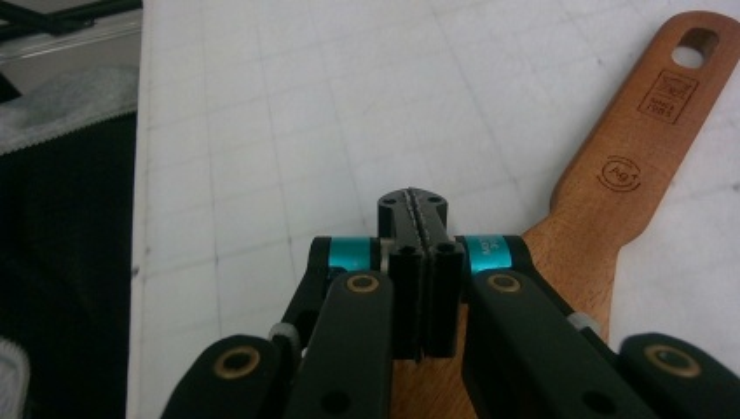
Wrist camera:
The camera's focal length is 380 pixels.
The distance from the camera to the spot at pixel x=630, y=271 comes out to 10.2 cm.
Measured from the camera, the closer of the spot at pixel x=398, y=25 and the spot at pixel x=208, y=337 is the spot at pixel x=208, y=337.
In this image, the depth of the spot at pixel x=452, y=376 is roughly 8.2 cm.
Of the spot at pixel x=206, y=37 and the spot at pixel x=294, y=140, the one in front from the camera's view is the spot at pixel x=294, y=140.
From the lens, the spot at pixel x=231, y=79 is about 14.9 cm away.
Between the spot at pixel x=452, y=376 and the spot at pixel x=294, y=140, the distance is 9.1 cm.
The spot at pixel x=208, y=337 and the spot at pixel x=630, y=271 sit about 11.8 cm from each other.
